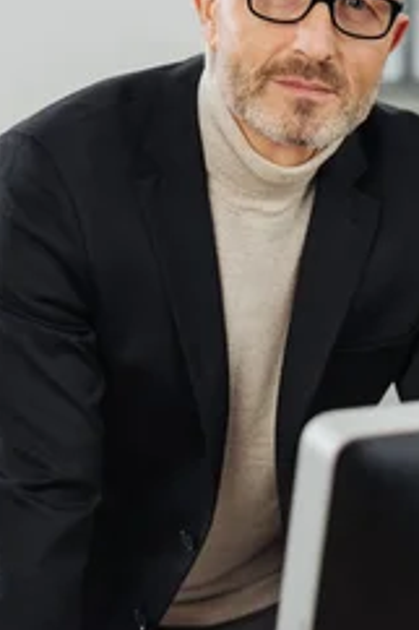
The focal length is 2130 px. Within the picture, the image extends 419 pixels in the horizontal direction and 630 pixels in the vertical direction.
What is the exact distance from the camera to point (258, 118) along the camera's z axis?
1893 millimetres

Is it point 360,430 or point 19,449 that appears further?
point 19,449

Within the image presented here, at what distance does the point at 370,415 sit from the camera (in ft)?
3.73

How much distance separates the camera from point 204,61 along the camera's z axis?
2128 millimetres

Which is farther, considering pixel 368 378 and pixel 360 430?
pixel 368 378

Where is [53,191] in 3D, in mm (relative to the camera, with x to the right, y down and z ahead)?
(-145, -114, 1992)

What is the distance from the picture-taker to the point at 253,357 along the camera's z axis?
2.08 metres

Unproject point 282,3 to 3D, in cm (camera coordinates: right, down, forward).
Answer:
(6, -26, 183)

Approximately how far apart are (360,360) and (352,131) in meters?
0.23

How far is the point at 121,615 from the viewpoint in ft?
6.80

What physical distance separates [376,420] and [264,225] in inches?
36.6

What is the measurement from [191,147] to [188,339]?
0.61 feet

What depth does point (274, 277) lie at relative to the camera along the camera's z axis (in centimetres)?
207

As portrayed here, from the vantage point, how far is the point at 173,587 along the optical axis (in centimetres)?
205

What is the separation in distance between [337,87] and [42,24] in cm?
241

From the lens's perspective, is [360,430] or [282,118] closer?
[360,430]

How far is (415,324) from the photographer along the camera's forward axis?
2120 mm

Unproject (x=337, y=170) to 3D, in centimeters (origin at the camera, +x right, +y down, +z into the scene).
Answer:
(12, -14, 208)

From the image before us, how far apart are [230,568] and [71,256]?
418 millimetres

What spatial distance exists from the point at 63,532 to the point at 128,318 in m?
0.24

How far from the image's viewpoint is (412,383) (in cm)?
214
